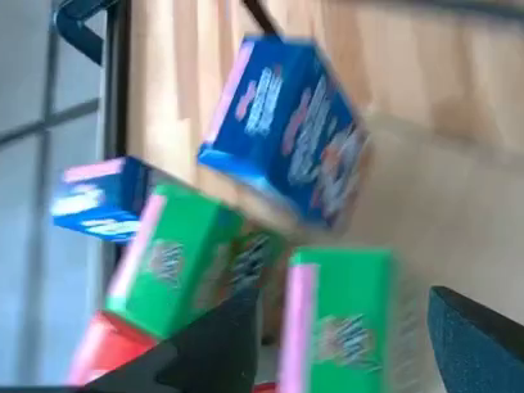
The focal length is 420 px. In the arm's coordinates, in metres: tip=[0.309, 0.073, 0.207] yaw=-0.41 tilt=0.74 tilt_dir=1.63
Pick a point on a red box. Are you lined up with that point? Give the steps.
Red box: pixel (112, 344)
Where the gripper would land, going straight down: (398, 324)
Offset right in the picture ≈ -0.133 m
Offset up in the picture ≈ -0.005 m
Picture right, in the arm's axes = (cos(yaw), sin(yaw)) = (cos(-0.41), sin(-0.41)) = (0.917, -0.399)
Picture up, in the arm's axes = (-sin(yaw), cos(yaw)) = (0.399, 0.917)
Move = offset right * picture right + offset up * picture up = -0.133 * (0.917, -0.399) + (-0.005) * (0.399, 0.917) = (-0.124, 0.048) m
Target = tip + move = (0.309, 0.073) + (-0.124, 0.048) = (0.185, 0.121) m
Distance to move = sqrt((-0.124)^2 + 0.048^2) = 0.133 m
Lined up (within 0.02 m)? 0.133 >= 0.02, so no
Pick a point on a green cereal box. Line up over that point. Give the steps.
Green cereal box: pixel (200, 254)
Where the gripper would land, going straight down: (398, 324)
Offset right in the picture ≈ -0.088 m
Offset up in the picture ≈ 0.035 m
Picture right, in the arm's axes = (cos(yaw), sin(yaw)) = (cos(-0.41), sin(-0.41)) = (0.917, -0.399)
Picture up, in the arm's axes = (-sin(yaw), cos(yaw)) = (0.399, 0.917)
Move = offset right * picture right + offset up * picture up = -0.088 * (0.917, -0.399) + 0.035 * (0.399, 0.917) = (-0.067, 0.067) m
Target = tip + move = (0.309, 0.073) + (-0.067, 0.067) = (0.242, 0.140) m
Distance to move = sqrt((-0.067)^2 + 0.067^2) = 0.095 m
Lined up to begin with (within 0.02 m)? 0.095 >= 0.02, so no
